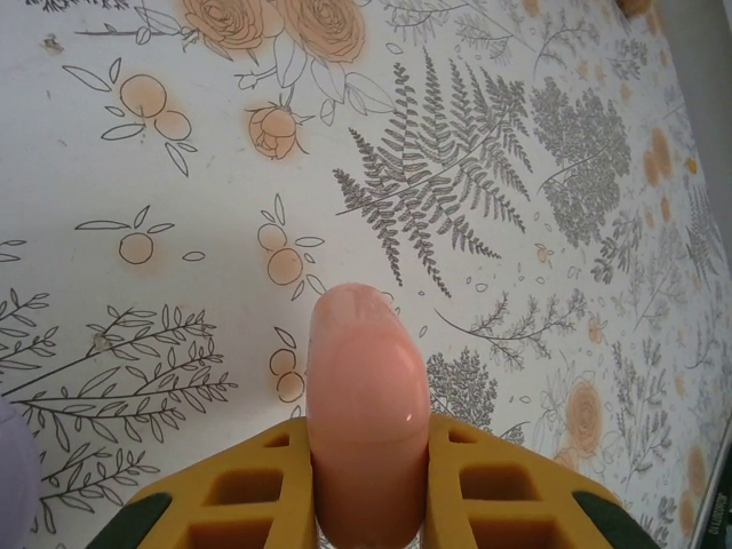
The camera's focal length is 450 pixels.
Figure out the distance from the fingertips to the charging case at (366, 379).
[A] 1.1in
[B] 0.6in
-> A
